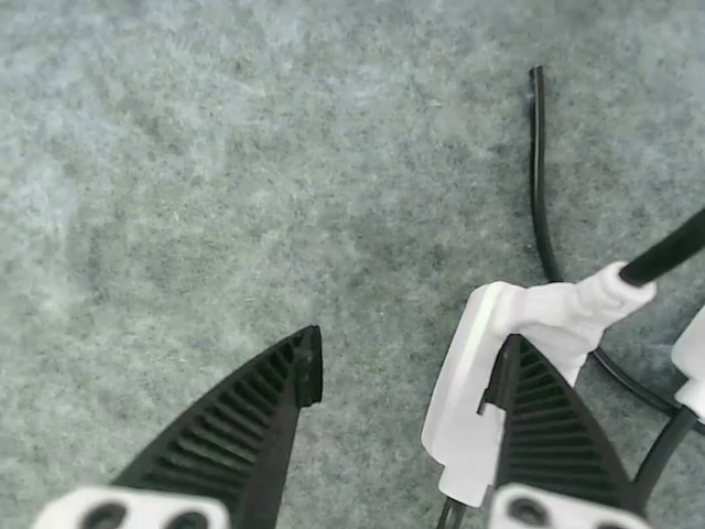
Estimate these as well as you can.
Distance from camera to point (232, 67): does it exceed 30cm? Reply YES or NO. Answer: NO
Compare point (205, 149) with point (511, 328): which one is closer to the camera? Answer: Point (511, 328) is nearer the lens.
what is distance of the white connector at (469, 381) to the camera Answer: The depth is 13.4cm.
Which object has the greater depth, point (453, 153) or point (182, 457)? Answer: Looks like point (453, 153).
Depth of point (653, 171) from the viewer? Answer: Maybe 14.6cm.
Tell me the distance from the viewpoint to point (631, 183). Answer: Point (631, 183) sits about 14.6cm away.
